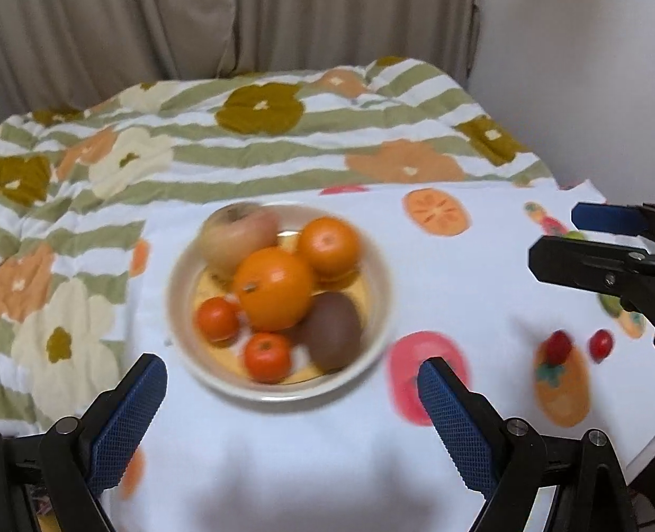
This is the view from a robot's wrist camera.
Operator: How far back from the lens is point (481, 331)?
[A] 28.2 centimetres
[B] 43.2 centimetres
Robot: [A]
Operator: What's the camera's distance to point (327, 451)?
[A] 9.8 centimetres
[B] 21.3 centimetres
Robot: [B]
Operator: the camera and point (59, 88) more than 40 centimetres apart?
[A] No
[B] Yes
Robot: [B]
